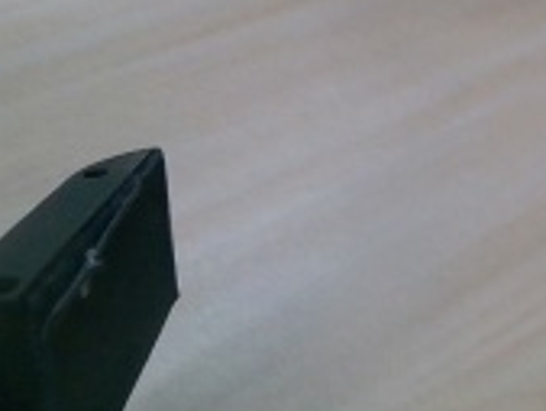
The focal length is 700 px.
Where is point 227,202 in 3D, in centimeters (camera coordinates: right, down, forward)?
(-1.0, -0.1, 16.5)

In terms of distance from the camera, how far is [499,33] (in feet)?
0.67

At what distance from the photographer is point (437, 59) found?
19.4 centimetres

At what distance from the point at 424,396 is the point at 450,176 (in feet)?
0.18

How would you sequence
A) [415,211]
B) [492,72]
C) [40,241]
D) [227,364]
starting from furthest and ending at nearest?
[492,72]
[415,211]
[227,364]
[40,241]

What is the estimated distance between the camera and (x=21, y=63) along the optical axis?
173 millimetres

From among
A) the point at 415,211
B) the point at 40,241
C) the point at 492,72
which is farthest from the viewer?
the point at 492,72

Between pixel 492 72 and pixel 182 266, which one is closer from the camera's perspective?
pixel 182 266

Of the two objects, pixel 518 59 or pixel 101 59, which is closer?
pixel 101 59

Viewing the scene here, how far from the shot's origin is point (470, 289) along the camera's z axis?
164mm

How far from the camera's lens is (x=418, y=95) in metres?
0.19

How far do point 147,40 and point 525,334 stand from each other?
0.12 m

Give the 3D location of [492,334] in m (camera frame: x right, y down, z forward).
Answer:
(0.051, 0.030, 0.160)

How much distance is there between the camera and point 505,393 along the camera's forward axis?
154mm

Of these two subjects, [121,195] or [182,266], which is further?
[182,266]

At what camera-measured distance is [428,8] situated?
20.3 centimetres

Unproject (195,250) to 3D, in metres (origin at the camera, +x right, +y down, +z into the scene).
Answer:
(-0.016, 0.010, 0.159)

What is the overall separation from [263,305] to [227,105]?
0.170 ft

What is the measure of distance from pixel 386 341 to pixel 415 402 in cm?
1.4

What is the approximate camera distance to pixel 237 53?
18.4 cm

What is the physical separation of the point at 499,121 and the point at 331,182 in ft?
0.18

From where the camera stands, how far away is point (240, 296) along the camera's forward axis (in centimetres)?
15.6
